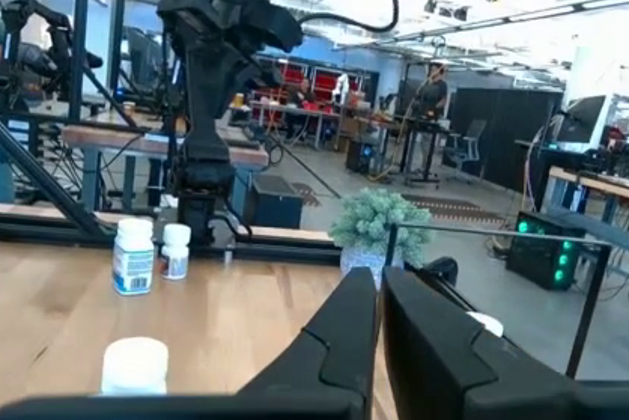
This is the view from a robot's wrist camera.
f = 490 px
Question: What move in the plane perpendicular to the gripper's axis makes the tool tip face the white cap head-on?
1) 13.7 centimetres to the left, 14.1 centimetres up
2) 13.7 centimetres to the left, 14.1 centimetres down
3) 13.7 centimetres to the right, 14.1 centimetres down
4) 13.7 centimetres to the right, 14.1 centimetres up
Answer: 2

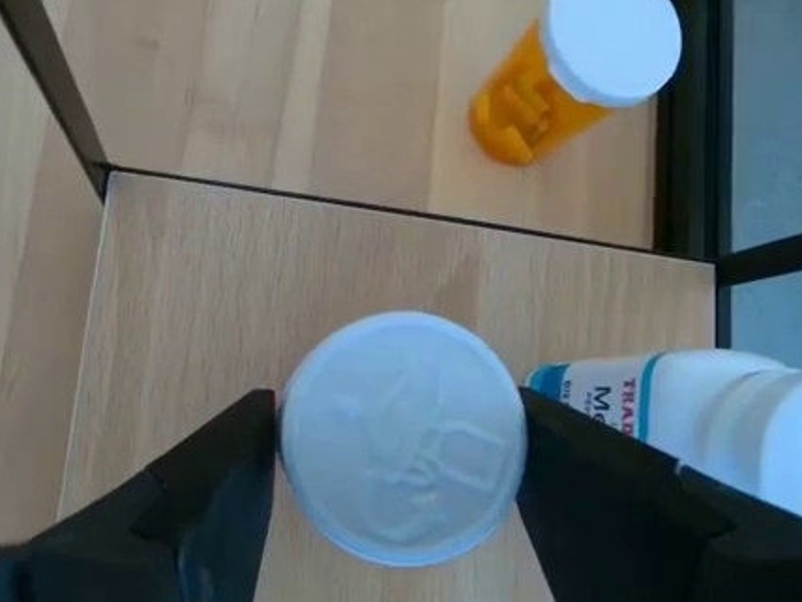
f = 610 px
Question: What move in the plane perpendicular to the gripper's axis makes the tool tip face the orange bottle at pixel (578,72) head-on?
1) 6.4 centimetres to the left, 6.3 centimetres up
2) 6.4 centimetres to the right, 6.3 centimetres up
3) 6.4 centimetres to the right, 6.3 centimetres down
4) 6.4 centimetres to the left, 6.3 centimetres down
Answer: 2

